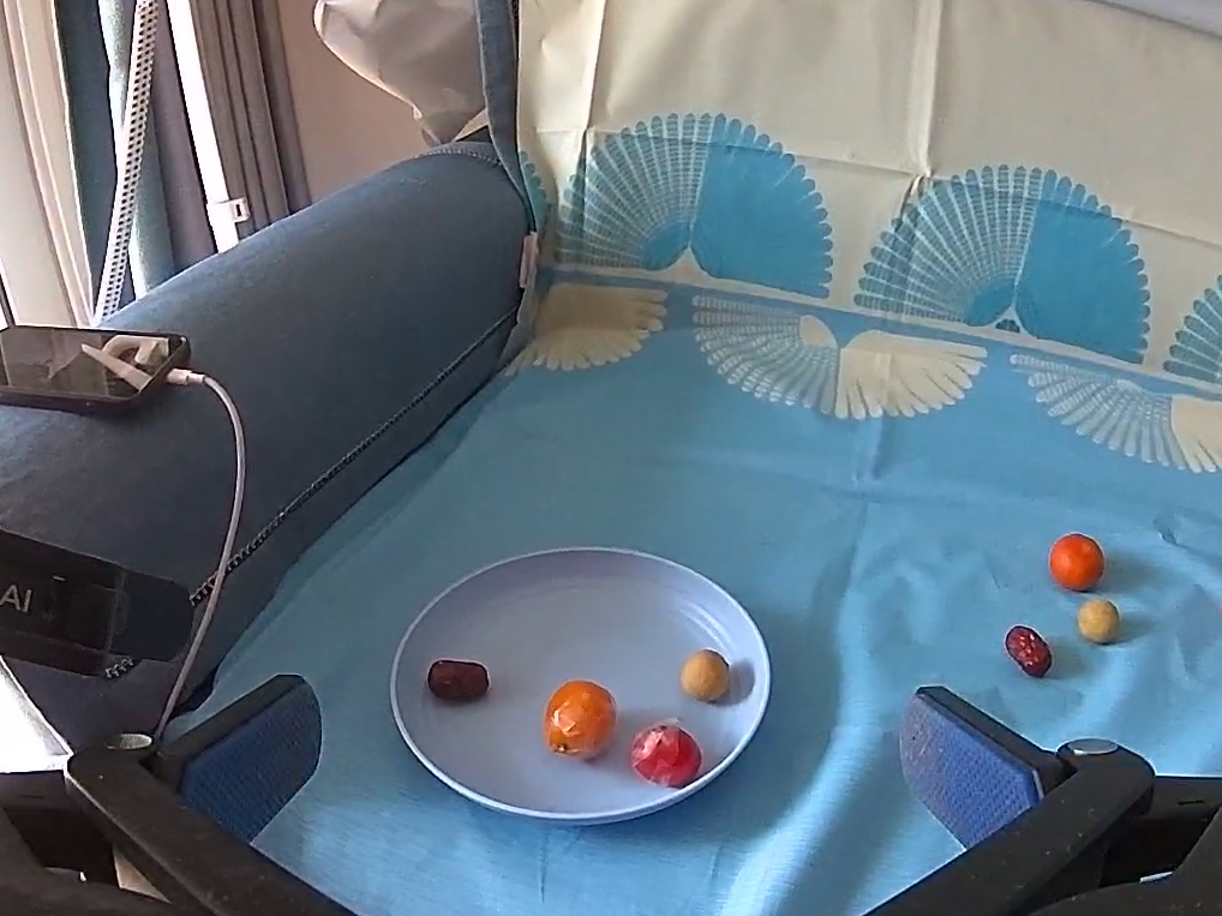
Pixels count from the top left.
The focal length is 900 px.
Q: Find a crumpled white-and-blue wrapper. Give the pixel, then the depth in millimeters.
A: I don't see a crumpled white-and-blue wrapper.
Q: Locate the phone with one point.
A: column 67, row 369
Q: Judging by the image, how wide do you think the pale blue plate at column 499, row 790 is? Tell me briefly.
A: About 196 mm, judging by the image.
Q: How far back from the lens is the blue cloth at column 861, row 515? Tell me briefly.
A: Close to 591 mm.
